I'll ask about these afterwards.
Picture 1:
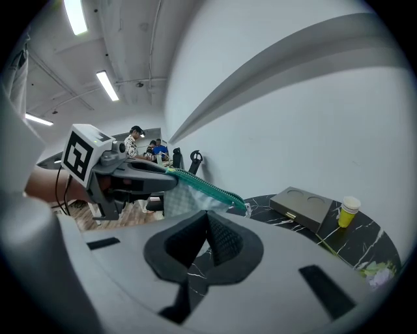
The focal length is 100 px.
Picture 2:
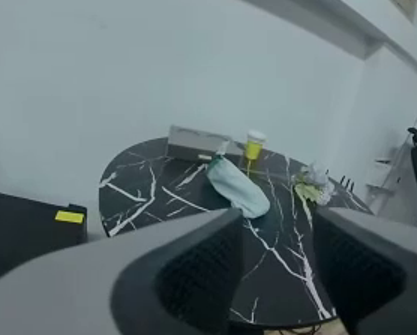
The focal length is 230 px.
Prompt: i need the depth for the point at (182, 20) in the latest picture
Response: around 729mm

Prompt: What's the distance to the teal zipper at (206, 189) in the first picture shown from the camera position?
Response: around 169mm

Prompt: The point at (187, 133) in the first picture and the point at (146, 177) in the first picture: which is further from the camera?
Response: the point at (187, 133) in the first picture

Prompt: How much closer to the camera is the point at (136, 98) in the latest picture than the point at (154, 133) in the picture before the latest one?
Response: 3052mm

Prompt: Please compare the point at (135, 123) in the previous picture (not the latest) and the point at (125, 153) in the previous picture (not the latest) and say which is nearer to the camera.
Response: the point at (125, 153) in the previous picture (not the latest)

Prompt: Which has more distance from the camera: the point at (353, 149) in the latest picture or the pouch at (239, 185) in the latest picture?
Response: the point at (353, 149) in the latest picture

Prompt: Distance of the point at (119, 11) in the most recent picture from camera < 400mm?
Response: no

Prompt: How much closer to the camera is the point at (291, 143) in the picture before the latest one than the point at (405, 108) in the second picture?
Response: 809mm

